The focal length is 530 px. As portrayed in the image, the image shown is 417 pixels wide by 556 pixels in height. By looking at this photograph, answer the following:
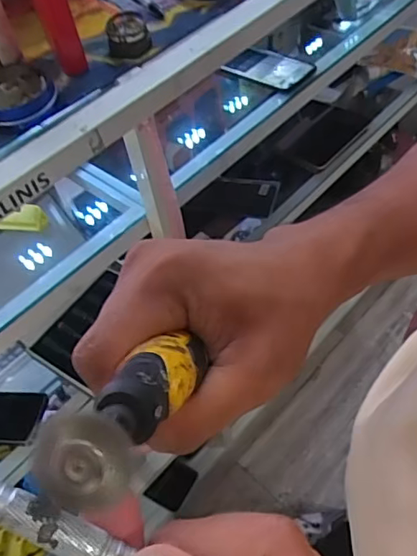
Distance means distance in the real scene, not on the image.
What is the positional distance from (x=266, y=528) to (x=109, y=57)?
1.425 ft

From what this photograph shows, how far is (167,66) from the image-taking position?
463mm

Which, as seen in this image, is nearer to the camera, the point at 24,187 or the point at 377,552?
the point at 377,552

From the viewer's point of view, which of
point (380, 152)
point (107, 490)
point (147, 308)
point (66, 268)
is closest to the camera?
point (107, 490)

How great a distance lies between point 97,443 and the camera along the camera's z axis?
4.90 inches

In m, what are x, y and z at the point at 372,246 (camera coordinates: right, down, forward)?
(0.085, -0.016, 0.269)

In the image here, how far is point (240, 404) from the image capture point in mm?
206

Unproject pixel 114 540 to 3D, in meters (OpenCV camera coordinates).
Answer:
(-0.023, 0.064, 0.132)

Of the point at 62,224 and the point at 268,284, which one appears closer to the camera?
the point at 268,284

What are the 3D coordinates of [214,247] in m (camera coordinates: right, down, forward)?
(0.003, -0.013, 0.225)

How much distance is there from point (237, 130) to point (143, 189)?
20.6 centimetres

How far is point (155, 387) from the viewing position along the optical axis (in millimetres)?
161

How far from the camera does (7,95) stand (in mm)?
431

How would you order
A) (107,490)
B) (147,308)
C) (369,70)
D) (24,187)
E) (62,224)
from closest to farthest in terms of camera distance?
(107,490) → (147,308) → (24,187) → (62,224) → (369,70)

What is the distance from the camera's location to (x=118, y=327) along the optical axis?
20.0 cm

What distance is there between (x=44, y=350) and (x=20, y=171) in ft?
1.54

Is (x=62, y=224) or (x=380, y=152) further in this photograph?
(x=380, y=152)

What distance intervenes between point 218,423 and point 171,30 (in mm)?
408

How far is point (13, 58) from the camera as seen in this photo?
44.2cm

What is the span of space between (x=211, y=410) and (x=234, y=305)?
0.135ft

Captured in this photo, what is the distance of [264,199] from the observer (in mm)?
951

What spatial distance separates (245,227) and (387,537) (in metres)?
0.70

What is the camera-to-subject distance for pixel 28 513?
0.13 m
